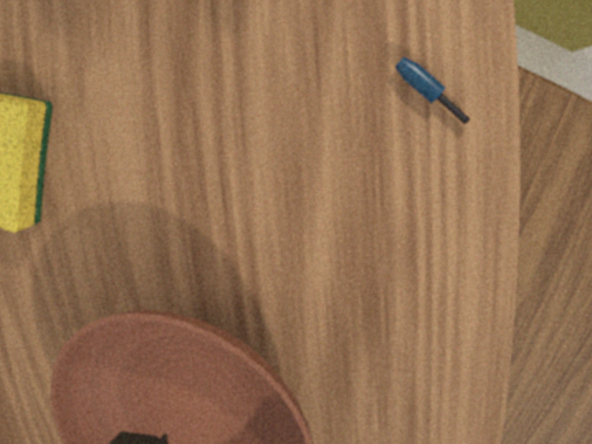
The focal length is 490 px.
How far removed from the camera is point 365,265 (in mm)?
239

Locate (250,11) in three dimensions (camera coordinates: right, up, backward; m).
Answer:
(-0.024, 0.103, -0.223)

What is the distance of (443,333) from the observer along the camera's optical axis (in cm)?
23.9

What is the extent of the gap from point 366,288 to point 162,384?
0.137 m

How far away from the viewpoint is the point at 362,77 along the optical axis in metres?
0.220

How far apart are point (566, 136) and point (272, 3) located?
156mm

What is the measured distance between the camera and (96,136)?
9.91 inches

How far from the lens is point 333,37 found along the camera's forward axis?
21.8cm

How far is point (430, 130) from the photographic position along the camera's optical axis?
0.219m

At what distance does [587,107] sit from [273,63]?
154 mm

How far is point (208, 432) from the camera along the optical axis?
0.908ft

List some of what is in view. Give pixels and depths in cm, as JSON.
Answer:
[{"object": "bowl", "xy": [202, 417], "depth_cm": 27.5}, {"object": "plug", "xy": [428, 85], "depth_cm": 20.5}]

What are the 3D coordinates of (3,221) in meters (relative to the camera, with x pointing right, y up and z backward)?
(-0.169, 0.004, -0.247)

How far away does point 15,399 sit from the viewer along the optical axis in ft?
1.027
